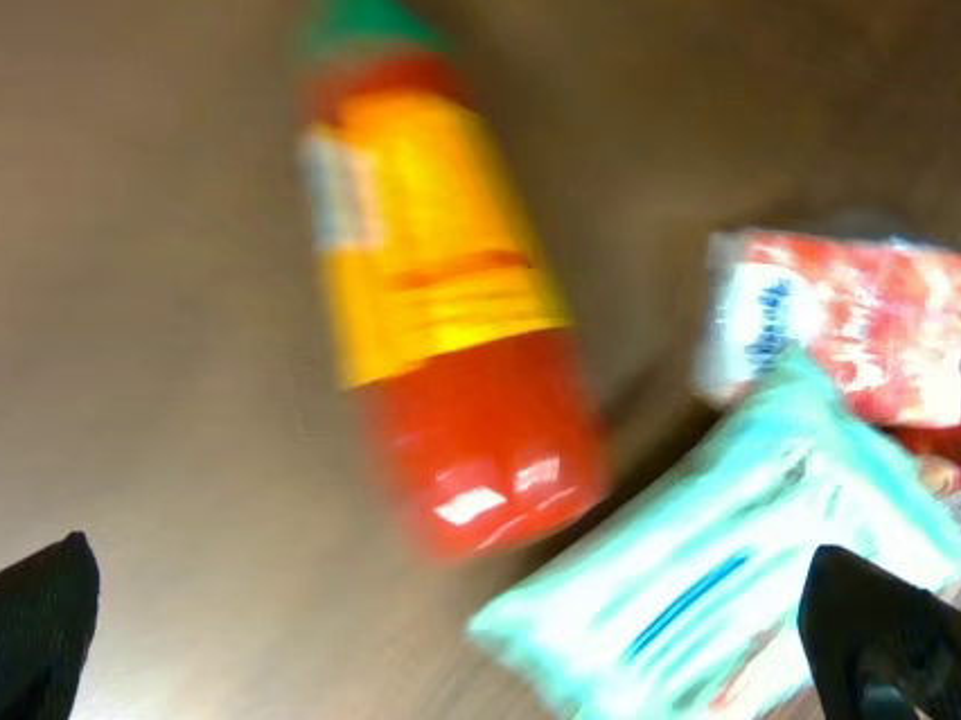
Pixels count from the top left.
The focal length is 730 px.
### Horizontally speaking, is the packet at <865, 301> right of the tool tip? Answer yes or no.
Yes.

### Sideways move to line up with the bottle at <459, 366>, please. Give it in cm. Use signs: + is right.
0.2

### How far must I push the gripper forward so the fingertips line up with the packet at <865, 301> in cm?
13.3

